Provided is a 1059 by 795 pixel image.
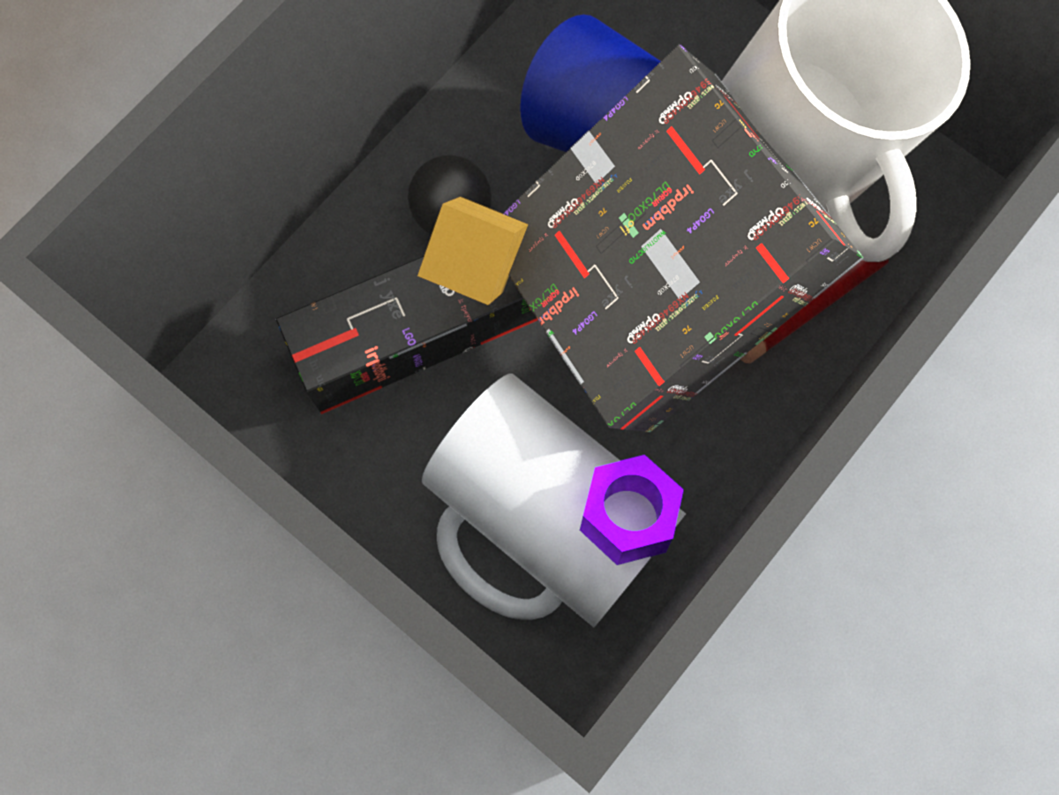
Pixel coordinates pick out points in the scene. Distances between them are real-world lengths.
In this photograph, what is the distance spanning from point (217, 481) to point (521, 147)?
0.789 ft

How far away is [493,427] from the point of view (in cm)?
52.8

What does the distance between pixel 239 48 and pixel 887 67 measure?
28.7 centimetres

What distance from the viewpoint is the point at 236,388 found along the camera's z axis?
0.61 metres

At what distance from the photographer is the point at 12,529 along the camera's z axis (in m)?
0.60

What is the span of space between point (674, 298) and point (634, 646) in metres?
0.18

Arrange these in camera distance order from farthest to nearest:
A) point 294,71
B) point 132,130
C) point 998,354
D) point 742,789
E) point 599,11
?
point 599,11 → point 998,354 → point 742,789 → point 294,71 → point 132,130

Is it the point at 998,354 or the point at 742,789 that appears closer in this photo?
the point at 742,789

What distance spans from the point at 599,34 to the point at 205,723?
38.2 cm

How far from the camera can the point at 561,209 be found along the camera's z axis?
51.9cm

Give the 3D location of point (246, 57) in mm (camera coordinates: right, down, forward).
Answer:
(-116, -139, 486)

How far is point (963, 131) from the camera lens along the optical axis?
2.087 feet

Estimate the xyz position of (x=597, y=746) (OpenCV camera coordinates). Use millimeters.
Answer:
(23, 120, 408)

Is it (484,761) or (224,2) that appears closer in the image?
(484,761)

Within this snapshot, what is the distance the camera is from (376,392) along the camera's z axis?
612 mm

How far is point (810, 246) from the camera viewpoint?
46.2cm

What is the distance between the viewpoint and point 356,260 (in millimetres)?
630

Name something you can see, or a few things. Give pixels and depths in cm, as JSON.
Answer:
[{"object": "nut", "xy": [642, 484], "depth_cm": 51.1}, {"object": "cube", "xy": [472, 250], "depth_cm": 50.1}]
